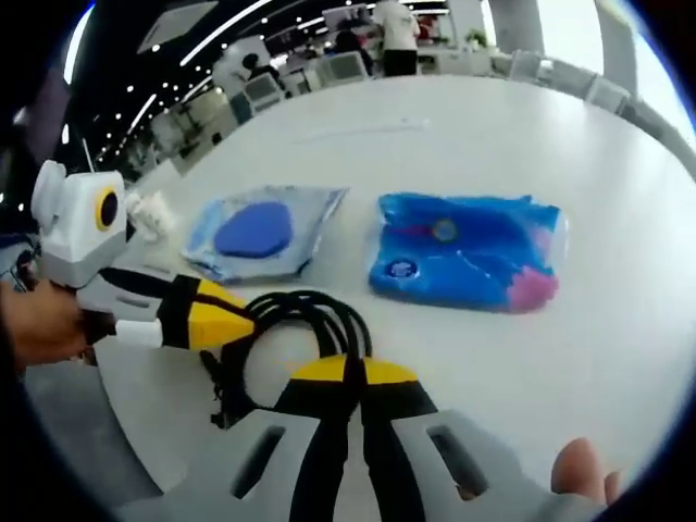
is point [349, 184] behind point [259, 324] depth-wise

yes

Depth estimate for point [331, 168], please. Round it. Write numbers in words.

twenty-nine centimetres

Compute the depth of point [260, 238] in camera coordinates. Round it. Write numbers in words.

twenty-one centimetres

In this picture, how far from the camera is point [450, 131]? Round it. Write numbers in words.

twenty-nine centimetres

Checking: how far is point [209, 196] from my camera right now? Round it. Write numbers in words.

thirty-six centimetres

If you stretched a string from point [209, 196] straight to point [349, 184], how long would it be? Round it. Write numbers in words.

twenty-nine centimetres

